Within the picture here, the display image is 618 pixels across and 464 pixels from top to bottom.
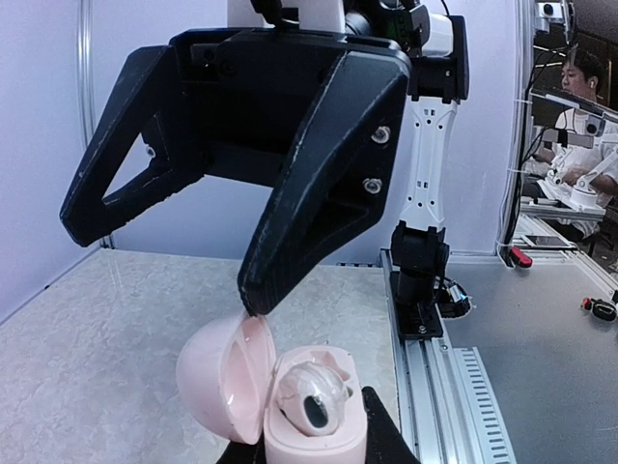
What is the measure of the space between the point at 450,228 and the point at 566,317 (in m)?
0.329

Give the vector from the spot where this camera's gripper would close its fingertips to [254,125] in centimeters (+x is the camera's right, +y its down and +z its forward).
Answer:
(-2.4, -9.4, 3.7)

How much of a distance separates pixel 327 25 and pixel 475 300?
57.5cm

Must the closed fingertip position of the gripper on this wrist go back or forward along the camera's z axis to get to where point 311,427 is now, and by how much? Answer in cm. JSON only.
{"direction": "back", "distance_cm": 3.6}

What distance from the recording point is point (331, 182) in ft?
0.277

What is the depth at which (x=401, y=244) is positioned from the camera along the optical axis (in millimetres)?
495

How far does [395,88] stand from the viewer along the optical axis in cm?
8.9

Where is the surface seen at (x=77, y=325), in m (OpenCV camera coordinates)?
(-0.404, 0.161, 0.484)

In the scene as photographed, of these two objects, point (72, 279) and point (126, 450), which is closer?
point (126, 450)

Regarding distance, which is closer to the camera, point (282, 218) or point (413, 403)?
point (282, 218)

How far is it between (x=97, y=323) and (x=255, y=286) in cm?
57.4

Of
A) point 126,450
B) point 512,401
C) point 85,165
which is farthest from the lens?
point 512,401

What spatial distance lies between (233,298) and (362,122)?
0.547m

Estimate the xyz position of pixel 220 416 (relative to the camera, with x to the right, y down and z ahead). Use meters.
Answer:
(-0.017, 0.036, 0.058)

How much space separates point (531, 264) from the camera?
2.120 feet

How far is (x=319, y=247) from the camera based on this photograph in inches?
4.01

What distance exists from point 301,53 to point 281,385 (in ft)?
0.327

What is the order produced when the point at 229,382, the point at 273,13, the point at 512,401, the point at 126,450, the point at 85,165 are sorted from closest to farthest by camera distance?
the point at 229,382, the point at 85,165, the point at 273,13, the point at 126,450, the point at 512,401

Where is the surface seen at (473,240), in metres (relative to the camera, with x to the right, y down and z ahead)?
(0.380, 0.017, 0.733)

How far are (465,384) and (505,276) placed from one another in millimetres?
341

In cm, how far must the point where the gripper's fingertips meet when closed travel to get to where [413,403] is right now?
33.7

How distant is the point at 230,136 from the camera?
13.8 cm

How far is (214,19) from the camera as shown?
0.618 m

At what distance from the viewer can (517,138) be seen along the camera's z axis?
2.027ft

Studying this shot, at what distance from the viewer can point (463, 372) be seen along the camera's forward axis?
0.405 m

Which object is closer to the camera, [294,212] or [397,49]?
[294,212]

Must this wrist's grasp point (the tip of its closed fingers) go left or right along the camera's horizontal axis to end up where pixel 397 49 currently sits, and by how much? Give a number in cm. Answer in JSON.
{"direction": "right", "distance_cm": 2.7}
